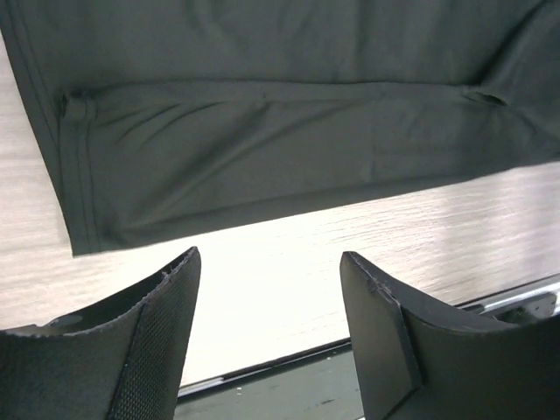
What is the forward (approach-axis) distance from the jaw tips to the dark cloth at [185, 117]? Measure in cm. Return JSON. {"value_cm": 14.9}
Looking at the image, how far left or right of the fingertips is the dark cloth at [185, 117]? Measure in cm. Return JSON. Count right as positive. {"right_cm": -7.0}
